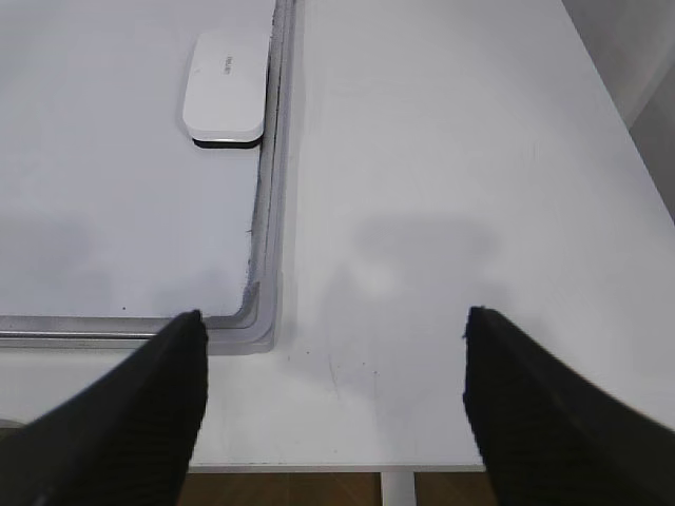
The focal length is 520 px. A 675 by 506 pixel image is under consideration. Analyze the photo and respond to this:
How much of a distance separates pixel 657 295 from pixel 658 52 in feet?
1.57

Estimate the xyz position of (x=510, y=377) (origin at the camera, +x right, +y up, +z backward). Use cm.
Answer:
(3.1, -2.6, -9.4)

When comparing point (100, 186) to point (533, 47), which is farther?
point (533, 47)

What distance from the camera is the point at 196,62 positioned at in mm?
426

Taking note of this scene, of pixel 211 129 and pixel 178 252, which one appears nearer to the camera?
pixel 178 252

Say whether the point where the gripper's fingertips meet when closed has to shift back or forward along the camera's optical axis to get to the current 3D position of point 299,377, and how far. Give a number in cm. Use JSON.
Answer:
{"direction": "forward", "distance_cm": 19.4}

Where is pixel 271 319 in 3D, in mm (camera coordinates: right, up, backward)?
(-42, -53, -317)

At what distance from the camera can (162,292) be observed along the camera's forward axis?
0.33 meters

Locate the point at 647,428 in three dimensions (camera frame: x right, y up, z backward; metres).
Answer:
(0.043, -0.027, -0.073)

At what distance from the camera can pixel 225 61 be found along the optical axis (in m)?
0.43

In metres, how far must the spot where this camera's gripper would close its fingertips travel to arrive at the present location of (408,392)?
0.21

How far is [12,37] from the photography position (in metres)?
0.48

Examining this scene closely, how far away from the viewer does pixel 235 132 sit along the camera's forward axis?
0.39 metres

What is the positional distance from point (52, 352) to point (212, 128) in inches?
7.32

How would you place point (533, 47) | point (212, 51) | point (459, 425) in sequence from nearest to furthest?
point (459, 425), point (212, 51), point (533, 47)

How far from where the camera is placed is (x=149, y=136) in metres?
0.41

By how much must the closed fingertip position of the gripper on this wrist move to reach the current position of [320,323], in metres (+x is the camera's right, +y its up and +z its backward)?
(-0.012, -0.033, -0.215)

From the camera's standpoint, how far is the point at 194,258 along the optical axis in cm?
34.6

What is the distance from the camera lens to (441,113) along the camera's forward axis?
46.4 cm

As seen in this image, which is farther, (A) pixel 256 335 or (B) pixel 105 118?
(B) pixel 105 118

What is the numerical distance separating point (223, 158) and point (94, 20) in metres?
0.23

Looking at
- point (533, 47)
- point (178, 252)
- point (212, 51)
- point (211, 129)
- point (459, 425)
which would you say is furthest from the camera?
point (533, 47)

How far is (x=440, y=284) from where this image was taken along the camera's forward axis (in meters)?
0.36

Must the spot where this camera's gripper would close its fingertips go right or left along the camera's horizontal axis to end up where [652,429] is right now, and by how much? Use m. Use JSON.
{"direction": "right", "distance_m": 0.045}

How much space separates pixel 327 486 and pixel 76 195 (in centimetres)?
26.2

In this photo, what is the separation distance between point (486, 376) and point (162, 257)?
28.2 cm

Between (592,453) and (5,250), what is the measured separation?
37.4 cm
